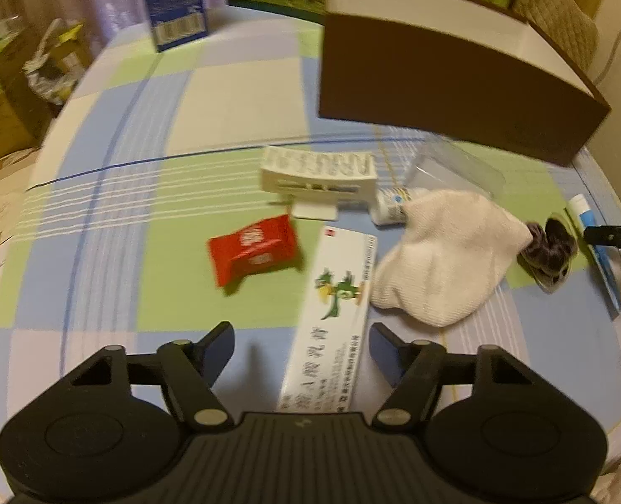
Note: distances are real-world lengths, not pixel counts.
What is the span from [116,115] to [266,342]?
1.082 feet

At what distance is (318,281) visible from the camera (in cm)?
19.2

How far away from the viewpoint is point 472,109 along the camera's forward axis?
26.3cm

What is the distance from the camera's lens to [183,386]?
71mm

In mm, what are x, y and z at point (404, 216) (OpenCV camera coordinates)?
(72, -27, 231)

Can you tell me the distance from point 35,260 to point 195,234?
0.18 m

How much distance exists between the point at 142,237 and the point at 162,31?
35.5 centimetres

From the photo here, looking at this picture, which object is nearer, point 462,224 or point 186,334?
point 462,224

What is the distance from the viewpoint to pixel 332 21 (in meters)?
0.20

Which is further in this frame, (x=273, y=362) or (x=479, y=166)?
(x=479, y=166)

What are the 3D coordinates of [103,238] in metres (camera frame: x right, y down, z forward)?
(-0.180, -0.012, 0.230)

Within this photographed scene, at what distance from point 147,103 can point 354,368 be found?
367 millimetres

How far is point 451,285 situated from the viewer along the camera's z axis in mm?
175

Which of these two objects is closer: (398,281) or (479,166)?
(398,281)

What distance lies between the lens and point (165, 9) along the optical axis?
12.53 inches

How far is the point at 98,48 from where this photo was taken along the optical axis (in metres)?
0.70

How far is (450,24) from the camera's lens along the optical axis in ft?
1.18
